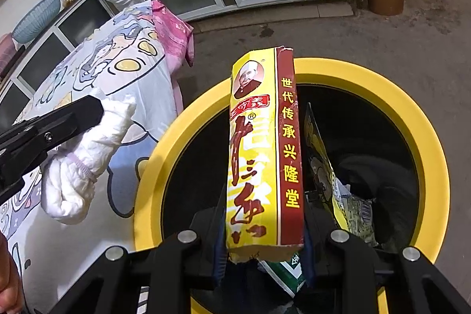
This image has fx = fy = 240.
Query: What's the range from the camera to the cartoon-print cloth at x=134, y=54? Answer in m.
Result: 0.384 meters.
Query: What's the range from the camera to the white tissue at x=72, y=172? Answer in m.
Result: 0.101 meters.
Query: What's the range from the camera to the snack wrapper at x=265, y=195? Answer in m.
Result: 0.089 meters.
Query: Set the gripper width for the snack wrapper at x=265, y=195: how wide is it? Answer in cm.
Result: 3.1 centimeters.
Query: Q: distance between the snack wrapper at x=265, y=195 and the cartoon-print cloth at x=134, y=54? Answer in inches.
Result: 16.2 inches.
